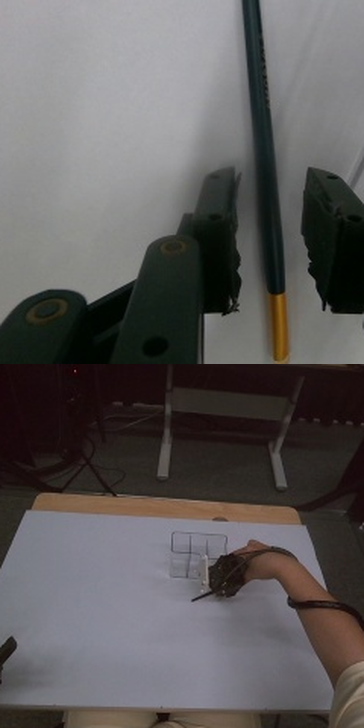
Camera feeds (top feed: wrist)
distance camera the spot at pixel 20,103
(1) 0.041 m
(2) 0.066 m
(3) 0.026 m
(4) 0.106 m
4
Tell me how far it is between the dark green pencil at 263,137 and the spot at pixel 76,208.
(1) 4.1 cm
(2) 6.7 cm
2
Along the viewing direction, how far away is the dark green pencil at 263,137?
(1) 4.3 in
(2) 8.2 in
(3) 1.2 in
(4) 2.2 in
1
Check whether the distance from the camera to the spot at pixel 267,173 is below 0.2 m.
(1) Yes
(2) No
1
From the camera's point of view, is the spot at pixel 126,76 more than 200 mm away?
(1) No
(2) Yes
1
